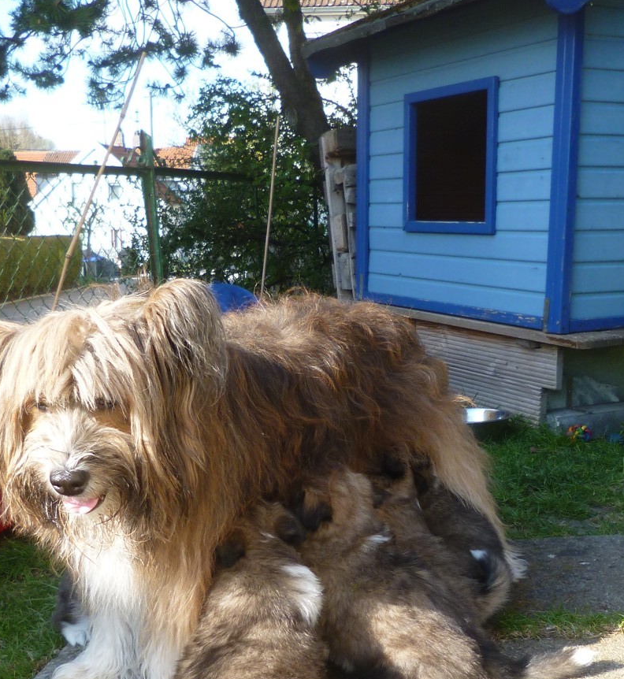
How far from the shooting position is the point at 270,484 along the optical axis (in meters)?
2.96

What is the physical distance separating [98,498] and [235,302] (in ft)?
8.90

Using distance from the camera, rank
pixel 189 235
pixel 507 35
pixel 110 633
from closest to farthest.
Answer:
pixel 110 633, pixel 507 35, pixel 189 235

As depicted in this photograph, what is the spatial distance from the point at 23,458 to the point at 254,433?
740mm

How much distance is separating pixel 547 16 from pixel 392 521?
148 inches

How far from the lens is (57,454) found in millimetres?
2328

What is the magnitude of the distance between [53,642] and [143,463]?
1.38 metres

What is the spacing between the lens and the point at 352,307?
3.60 metres

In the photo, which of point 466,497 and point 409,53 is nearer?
point 466,497

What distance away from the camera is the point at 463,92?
6370mm

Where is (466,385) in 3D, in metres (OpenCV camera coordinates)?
(1.17, 0.35, 6.60)

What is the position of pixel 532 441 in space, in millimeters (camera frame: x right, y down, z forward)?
(1455, 676, 5735)

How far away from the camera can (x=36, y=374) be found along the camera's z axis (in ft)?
7.86

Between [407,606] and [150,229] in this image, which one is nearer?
[407,606]

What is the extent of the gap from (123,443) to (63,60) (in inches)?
265

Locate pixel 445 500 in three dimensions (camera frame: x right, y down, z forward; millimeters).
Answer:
(562, 681, 3646)

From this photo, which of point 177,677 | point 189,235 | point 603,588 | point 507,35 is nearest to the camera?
point 177,677

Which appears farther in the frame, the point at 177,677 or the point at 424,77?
the point at 424,77

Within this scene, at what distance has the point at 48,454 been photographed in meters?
2.35

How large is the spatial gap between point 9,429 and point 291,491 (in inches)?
39.6

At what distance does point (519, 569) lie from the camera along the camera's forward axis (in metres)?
3.69

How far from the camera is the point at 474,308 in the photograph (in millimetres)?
6390

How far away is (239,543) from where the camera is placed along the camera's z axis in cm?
276
